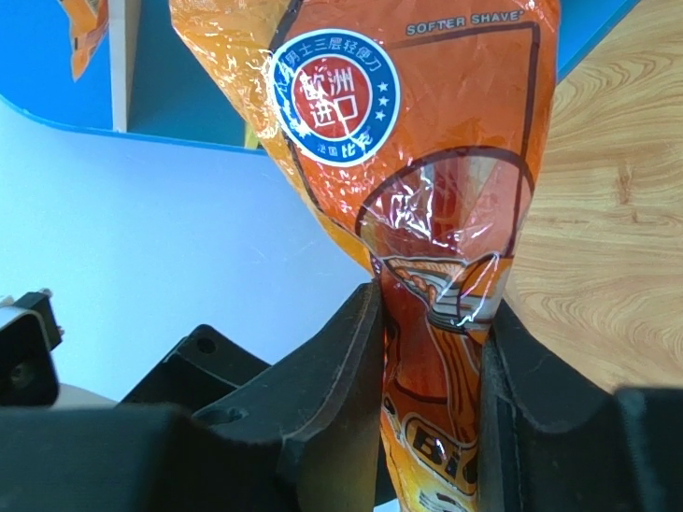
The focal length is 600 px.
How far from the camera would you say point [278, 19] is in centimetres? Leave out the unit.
11.4

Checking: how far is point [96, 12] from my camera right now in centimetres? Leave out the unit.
48.0

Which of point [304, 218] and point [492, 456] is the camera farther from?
point [304, 218]

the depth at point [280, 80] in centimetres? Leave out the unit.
11.6

